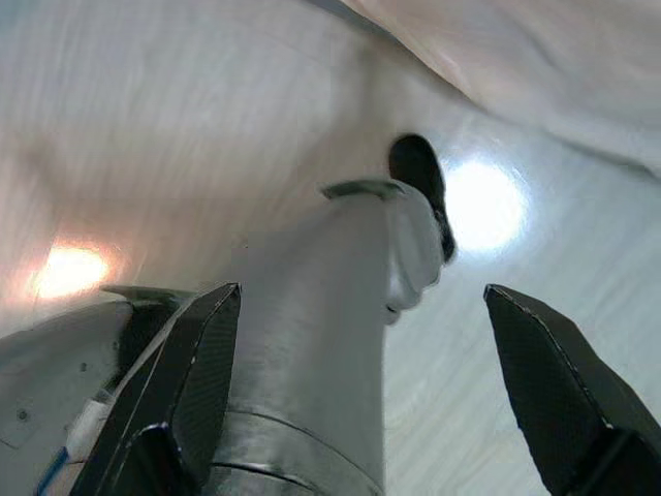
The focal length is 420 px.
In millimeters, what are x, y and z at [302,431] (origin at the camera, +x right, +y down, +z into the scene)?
(-7, 48, 106)

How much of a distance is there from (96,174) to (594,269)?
31.28 inches

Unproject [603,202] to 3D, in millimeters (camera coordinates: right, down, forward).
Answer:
(379, -60, 571)

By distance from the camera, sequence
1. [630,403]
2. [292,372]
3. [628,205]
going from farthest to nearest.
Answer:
[628,205] → [292,372] → [630,403]

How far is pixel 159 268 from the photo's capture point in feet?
2.335

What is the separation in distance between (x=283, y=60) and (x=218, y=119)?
0.432ft

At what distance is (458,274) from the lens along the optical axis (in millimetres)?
626

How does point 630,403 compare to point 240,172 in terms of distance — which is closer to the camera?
point 630,403

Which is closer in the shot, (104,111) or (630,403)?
(630,403)

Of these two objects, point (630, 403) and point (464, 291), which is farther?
point (464, 291)

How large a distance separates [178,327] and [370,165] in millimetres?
557

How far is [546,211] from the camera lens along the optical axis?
58.8 centimetres

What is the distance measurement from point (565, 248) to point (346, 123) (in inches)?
14.24

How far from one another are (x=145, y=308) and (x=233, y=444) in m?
0.404

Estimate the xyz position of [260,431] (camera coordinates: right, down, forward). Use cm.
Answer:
(-1.7, 4.6, 10.1)

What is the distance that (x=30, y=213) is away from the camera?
0.749 metres

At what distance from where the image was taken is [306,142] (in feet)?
2.046

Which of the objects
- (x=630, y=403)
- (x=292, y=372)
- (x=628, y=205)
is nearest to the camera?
(x=630, y=403)

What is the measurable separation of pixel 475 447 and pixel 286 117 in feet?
1.975

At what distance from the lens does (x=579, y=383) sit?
0.073 meters

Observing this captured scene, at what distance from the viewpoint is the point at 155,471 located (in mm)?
67

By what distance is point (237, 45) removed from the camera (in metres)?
0.610

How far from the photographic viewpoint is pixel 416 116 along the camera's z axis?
0.594 meters
